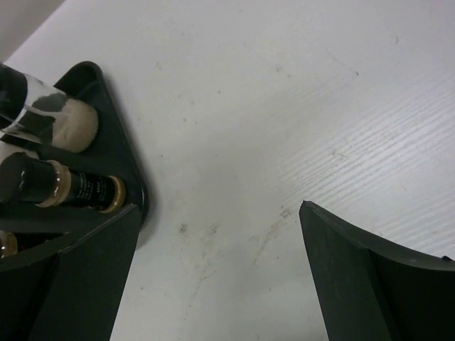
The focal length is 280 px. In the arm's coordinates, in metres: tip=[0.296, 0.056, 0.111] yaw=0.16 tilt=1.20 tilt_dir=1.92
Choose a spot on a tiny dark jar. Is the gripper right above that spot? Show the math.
Tiny dark jar: at (45, 184)
Spot straight below the gripper: (273, 224)
Error right in the picture ~ -0.156 m
Error up in the picture ~ 0.033 m
Picture right, in the arm's axes = (cos(yaw), sin(yaw)) = (cos(0.16), sin(0.16)) = (0.987, 0.159)
Picture up, in the arm's axes = (-sin(yaw), cos(yaw)) = (-0.159, 0.987)
Move = error right * picture right + error up * picture up = -0.156 * (0.987, 0.159) + 0.033 * (-0.159, 0.987) = (-0.159, 0.008) m
Target = tip + move = (0.296, 0.056) + (-0.159, 0.008) = (0.137, 0.064) m
Distance to move = sqrt((-0.159)**2 + 0.008**2) = 0.159 m
Lined up (within 0.02 m)? 0.159 >= 0.02, so no
